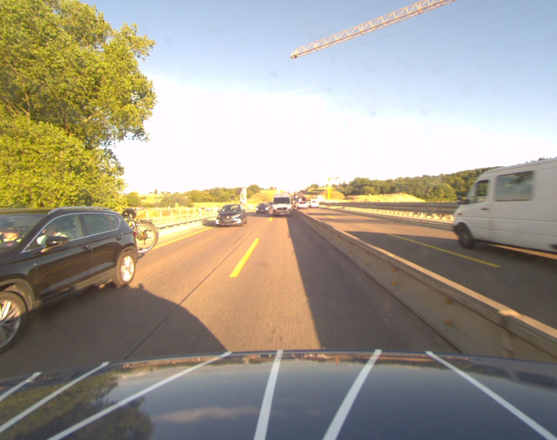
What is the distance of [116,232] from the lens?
5.78m

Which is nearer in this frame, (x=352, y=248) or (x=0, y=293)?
(x=0, y=293)

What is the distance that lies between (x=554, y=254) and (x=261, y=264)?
635cm

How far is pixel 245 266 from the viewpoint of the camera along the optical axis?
25.7ft

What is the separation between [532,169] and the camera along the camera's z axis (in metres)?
6.11

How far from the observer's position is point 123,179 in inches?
1323

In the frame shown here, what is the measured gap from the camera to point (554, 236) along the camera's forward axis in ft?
18.3

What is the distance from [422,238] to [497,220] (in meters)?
4.50

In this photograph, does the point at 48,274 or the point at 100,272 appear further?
the point at 100,272

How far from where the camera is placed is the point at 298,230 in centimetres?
1590

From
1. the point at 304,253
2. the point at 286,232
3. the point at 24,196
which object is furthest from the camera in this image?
the point at 24,196

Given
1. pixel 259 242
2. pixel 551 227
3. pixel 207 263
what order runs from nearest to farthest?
pixel 551 227
pixel 207 263
pixel 259 242

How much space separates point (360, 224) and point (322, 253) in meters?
9.85

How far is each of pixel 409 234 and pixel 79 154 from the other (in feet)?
74.0

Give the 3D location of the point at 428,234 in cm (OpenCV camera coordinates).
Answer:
(659, 59, 1274)

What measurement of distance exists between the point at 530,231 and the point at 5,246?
988cm

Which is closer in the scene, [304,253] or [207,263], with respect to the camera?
[207,263]

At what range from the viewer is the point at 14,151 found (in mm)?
21965

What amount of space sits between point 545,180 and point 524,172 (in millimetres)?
381

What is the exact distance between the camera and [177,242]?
13.3 metres

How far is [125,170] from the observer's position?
33306 mm

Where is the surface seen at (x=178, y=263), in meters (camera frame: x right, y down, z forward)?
(-2.92, 1.25, 8.63)

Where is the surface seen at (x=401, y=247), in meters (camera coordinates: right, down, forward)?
(4.11, 0.90, 9.74)
